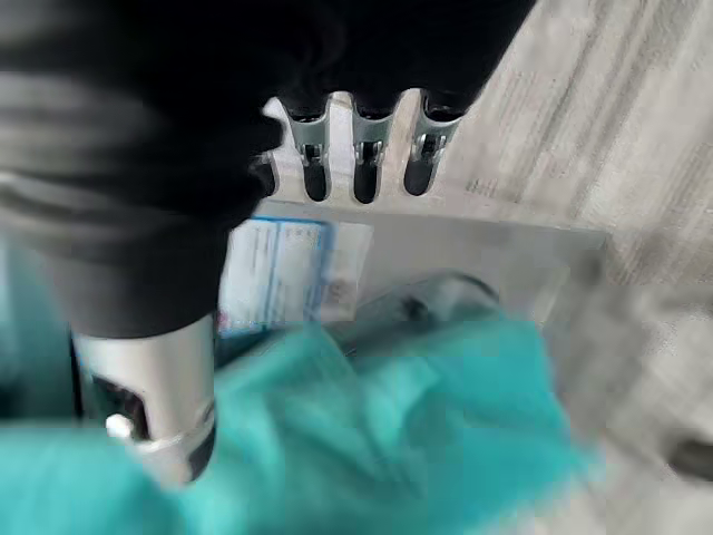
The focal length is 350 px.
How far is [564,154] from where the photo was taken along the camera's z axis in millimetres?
564

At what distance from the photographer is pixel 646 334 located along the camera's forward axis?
1.638 ft

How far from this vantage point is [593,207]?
0.539 meters

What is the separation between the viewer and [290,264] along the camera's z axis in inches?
8.40

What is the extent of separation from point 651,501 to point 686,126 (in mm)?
517

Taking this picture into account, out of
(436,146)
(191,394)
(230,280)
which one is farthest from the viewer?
(230,280)

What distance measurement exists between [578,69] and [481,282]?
427 mm

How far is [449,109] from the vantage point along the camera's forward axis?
104 millimetres

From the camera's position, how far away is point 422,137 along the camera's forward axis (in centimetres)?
12.9

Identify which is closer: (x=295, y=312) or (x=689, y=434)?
(x=295, y=312)

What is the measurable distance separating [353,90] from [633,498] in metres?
0.705

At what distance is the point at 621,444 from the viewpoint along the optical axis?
524 millimetres

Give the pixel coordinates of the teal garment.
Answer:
[390,447]

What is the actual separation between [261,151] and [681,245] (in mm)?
620

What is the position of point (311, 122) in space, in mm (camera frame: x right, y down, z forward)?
(-10, -60, 130)

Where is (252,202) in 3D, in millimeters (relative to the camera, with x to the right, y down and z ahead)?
(-16, -15, 66)

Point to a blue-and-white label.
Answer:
(290, 273)

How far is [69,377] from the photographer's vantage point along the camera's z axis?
0.166 metres
